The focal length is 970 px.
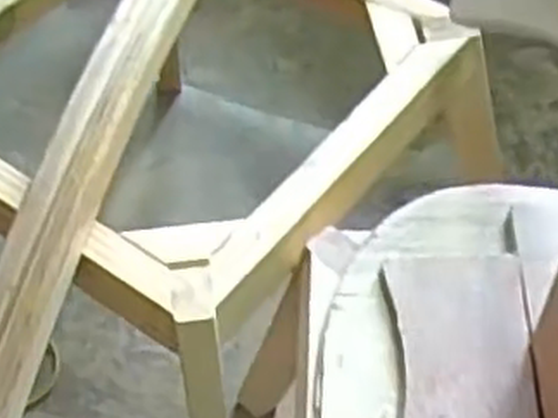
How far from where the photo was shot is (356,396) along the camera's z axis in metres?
0.704

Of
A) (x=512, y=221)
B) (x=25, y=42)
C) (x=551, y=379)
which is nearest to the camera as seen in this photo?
(x=551, y=379)

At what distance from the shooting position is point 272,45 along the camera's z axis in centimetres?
157.9

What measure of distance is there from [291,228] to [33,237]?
21.7cm

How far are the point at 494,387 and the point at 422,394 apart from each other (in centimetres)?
5.1

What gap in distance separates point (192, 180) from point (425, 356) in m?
0.735

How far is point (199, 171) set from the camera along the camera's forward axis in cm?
139.6

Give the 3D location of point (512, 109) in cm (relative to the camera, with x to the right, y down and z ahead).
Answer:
(34.3, -14.6, 145.6)

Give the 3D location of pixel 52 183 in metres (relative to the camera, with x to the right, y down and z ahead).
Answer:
(-0.188, -0.021, 0.802)

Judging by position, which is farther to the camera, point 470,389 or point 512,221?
point 512,221

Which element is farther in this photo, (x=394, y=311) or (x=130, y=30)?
(x=130, y=30)

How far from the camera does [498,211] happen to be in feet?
2.628

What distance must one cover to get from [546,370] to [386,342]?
0.116 m

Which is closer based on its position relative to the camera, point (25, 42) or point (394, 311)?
point (394, 311)

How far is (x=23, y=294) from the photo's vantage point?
0.747 m

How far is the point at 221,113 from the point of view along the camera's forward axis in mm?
1468

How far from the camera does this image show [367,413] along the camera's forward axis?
69.4cm

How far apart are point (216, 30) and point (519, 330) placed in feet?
3.287

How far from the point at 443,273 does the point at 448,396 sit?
0.117 metres

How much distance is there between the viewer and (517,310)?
73.3 cm

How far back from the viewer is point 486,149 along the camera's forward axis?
108.6 centimetres

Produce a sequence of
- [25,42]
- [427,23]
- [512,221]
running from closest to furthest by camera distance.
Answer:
[512,221] < [427,23] < [25,42]

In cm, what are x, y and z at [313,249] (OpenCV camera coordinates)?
(2.8, 3.4, 79.9)
